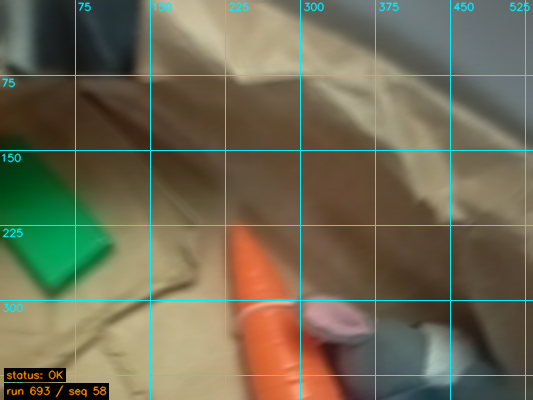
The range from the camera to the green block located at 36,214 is 215 mm.
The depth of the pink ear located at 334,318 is 187 mm.
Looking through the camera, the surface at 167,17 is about 152 mm away.
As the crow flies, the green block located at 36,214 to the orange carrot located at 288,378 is 106 mm.
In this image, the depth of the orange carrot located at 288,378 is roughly 201 mm.
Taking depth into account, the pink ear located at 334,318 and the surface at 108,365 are 82 mm apart.
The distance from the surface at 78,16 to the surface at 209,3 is 33 mm.
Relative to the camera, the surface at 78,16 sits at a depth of 145 mm.
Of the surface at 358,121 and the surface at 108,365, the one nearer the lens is the surface at 358,121.
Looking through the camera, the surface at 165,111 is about 240 mm away.
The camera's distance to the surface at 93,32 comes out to 147 mm.
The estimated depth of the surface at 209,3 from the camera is 155 mm.
